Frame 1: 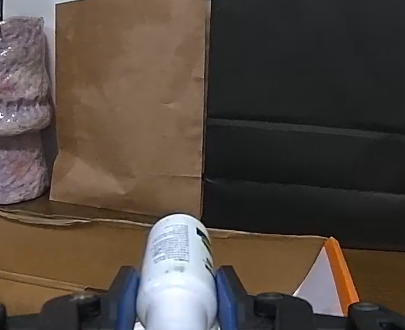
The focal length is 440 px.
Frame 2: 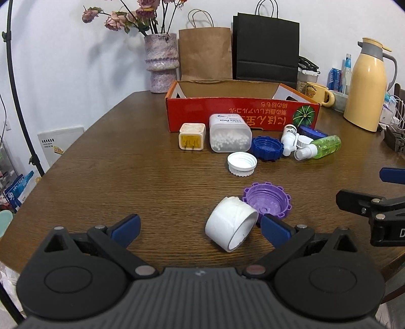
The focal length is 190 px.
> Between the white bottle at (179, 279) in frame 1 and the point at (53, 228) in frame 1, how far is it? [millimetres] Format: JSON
{"value_mm": 243}
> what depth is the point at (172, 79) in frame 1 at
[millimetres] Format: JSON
{"value_mm": 503}
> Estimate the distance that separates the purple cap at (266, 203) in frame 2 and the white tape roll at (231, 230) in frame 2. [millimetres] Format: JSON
{"value_mm": 81}
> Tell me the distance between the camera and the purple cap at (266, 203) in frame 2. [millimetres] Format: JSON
{"value_mm": 204}
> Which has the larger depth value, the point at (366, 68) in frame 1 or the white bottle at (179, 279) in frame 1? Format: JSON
{"value": "point at (366, 68) in frame 1"}
